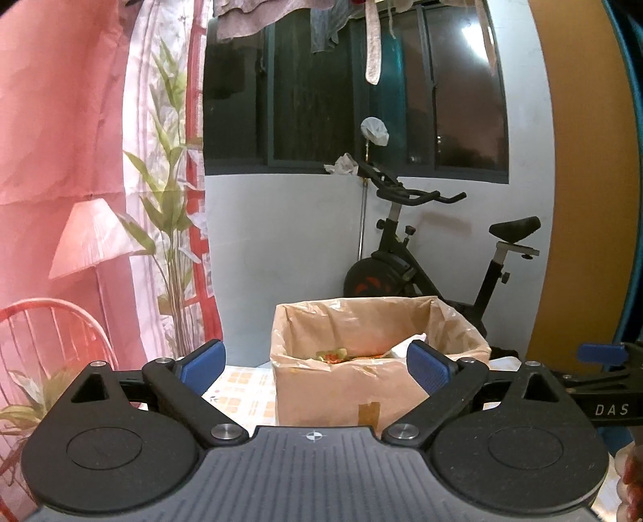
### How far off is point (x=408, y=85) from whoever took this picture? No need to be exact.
1.59 metres

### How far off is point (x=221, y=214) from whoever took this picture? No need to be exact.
1.20 metres

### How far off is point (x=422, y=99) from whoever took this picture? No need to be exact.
1.53 metres

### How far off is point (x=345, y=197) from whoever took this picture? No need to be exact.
1.72 metres

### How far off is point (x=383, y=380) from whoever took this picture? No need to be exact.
0.33 metres

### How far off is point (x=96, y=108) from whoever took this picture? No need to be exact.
0.37 metres

